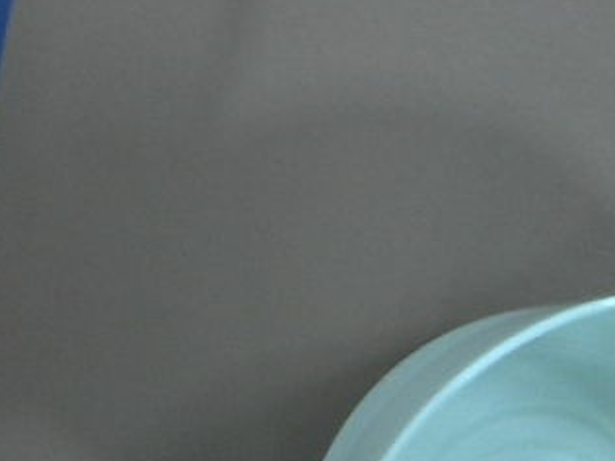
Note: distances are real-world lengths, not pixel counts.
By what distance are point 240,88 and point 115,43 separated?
0.090 ft

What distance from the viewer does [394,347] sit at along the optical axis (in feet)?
0.67

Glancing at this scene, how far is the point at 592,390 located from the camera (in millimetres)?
210

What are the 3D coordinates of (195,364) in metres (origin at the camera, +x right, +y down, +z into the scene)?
(-0.024, 0.029, 0.195)

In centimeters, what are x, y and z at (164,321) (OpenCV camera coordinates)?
(-3.0, 1.9, 19.2)

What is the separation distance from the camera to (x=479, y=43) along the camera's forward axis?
198 mm

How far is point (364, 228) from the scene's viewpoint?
0.20m

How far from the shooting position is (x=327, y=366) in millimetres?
201

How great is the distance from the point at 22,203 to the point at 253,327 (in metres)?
0.06

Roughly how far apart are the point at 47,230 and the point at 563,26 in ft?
0.39

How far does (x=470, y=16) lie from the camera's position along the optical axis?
19.6 cm

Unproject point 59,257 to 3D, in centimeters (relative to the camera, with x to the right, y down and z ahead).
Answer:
(-5.2, 0.6, 18.6)

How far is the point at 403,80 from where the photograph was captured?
0.641ft

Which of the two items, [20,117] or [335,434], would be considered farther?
[335,434]

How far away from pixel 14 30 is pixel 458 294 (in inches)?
4.36

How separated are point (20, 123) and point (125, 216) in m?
0.03

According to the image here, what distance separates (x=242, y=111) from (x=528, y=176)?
65mm

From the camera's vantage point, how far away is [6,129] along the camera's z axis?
18.1 centimetres

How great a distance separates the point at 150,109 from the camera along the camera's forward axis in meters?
0.18
